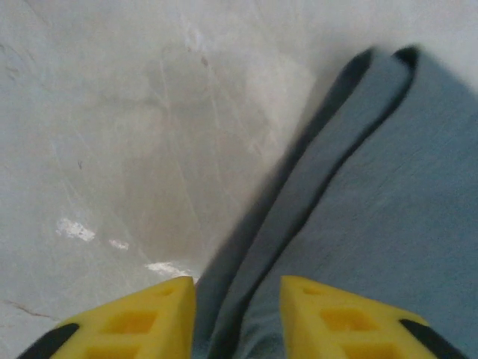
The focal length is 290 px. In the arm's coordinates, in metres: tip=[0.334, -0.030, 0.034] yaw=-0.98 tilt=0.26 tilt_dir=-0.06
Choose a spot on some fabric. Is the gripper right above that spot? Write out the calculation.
Fabric: pixel (366, 212)
Going straight down, the gripper lands at: (232, 274)
Offset right in the picture ~ 0.046 m
Offset up in the picture ~ 0.022 m
Picture right, in the arm's axes = (cos(yaw), sin(yaw)) = (cos(-0.98), sin(-0.98)) = (0.557, -0.830)
Picture up, in the arm's axes = (-sin(yaw), cos(yaw)) = (0.830, 0.557)
Move = offset right * picture right + offset up * picture up = 0.046 * (0.557, -0.830) + 0.022 * (0.830, 0.557) = (0.044, -0.026) m
Goal = tip + move = (0.334, -0.030) + (0.044, -0.026) = (0.378, -0.056) m
Length of the move = sqrt(0.044**2 + (-0.026)**2) = 0.051 m
Lined up (within 0.02 m)? 0.051 >= 0.02, so no
